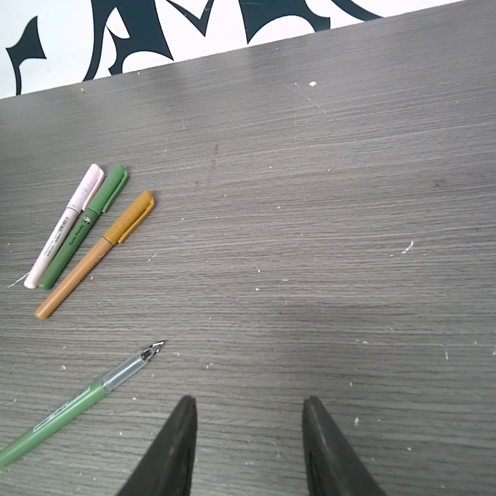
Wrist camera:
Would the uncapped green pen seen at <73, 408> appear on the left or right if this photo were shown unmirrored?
Left.
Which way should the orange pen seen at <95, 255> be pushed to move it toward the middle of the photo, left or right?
Right.
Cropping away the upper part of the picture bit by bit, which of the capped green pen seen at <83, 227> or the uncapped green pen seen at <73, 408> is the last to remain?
The uncapped green pen.
